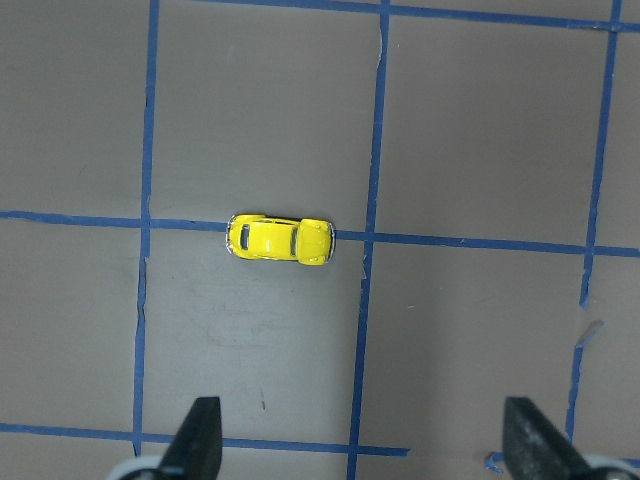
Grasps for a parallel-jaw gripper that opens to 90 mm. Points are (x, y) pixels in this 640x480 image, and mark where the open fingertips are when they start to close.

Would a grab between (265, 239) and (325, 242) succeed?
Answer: No

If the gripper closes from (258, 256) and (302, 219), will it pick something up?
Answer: No

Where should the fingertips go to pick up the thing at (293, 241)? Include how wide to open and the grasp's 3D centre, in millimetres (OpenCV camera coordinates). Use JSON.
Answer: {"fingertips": [[278, 266], [283, 209]], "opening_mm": 62, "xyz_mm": [-46, -1, 491]}

